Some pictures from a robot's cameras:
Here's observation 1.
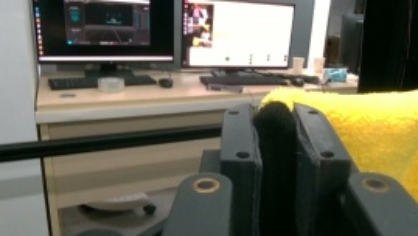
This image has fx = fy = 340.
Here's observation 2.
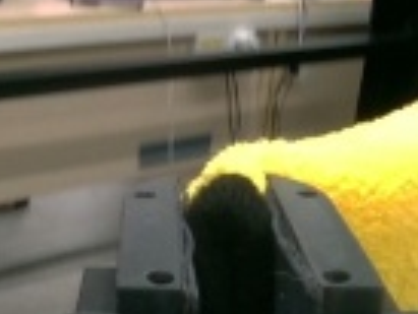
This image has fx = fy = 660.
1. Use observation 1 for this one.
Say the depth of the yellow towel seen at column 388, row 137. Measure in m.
0.13
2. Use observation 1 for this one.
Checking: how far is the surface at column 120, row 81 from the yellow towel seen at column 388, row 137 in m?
1.32
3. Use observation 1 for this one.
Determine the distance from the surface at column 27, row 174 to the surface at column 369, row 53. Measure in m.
1.39
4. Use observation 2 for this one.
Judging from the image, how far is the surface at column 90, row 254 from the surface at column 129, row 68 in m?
0.87
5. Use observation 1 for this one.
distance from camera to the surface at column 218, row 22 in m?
1.72
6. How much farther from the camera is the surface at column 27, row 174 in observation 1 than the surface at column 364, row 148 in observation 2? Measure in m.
1.09
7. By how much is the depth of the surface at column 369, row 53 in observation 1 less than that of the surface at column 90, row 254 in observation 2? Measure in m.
0.51
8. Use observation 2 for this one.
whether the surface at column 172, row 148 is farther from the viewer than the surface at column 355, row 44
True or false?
True
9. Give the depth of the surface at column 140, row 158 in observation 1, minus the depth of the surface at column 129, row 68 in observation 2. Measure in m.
0.26
